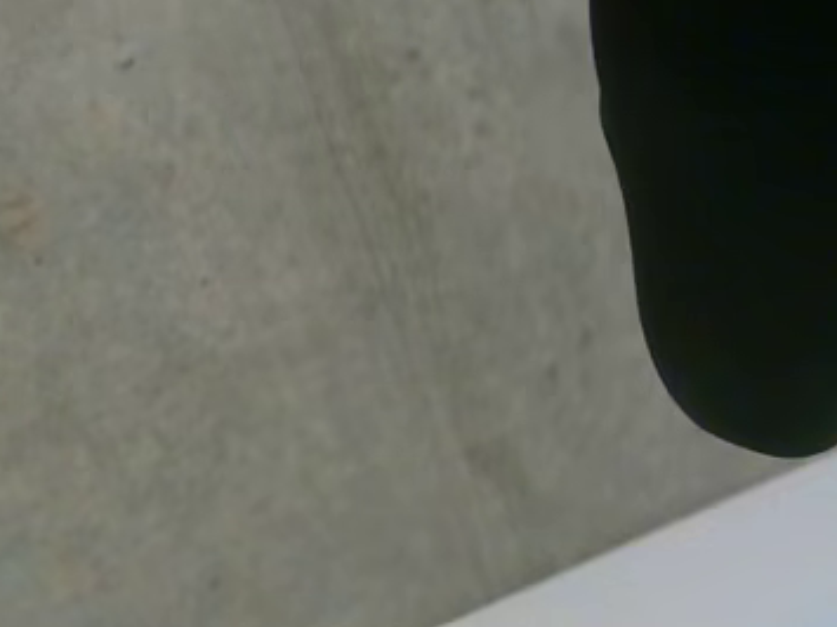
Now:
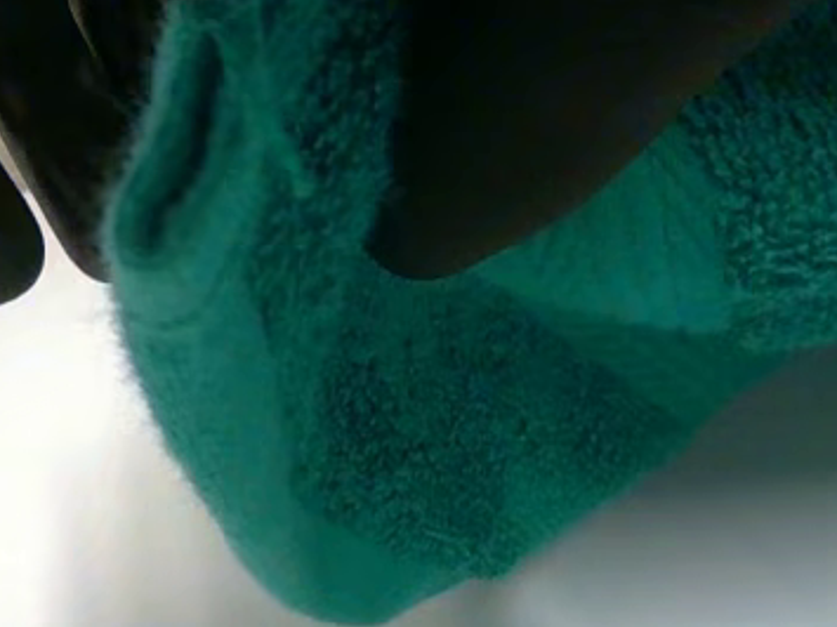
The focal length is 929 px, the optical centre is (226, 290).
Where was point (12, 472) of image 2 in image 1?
out of view
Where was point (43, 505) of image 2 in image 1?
out of view
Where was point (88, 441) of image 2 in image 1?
out of view
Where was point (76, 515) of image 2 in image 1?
out of view
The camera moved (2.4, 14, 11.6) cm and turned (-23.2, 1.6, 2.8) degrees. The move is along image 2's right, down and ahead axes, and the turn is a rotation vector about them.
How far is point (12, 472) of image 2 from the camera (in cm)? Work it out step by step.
Same point in image 1: out of view, so can't triangulate
Depth ~ 38.3 cm
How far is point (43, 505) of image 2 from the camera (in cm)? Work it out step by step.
Same point in image 1: out of view, so can't triangulate
Depth ~ 35.7 cm
